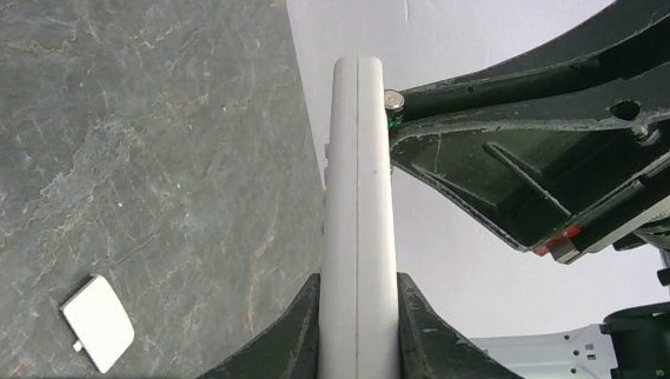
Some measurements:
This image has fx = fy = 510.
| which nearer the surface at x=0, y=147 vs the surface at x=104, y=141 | the surface at x=0, y=147 |
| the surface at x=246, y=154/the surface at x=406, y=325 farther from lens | the surface at x=246, y=154 |
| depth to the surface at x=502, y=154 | 17.5 cm |
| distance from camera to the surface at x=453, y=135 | 17.0 cm |
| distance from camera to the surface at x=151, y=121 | 38.3 cm |
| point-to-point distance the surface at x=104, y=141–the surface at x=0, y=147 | 7.5 cm |
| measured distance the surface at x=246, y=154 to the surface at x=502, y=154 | 39.0 cm |
